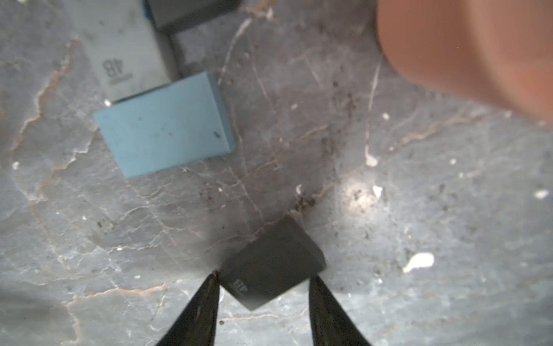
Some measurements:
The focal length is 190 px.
Left/right direction to push the dark grey eraser located at <283, 258> to the blue eraser located at <168, 127>: left.
The dark grey eraser located at <283, 258> is the target; the vertical direction the blue eraser located at <168, 127> needs to travel in the image is down.
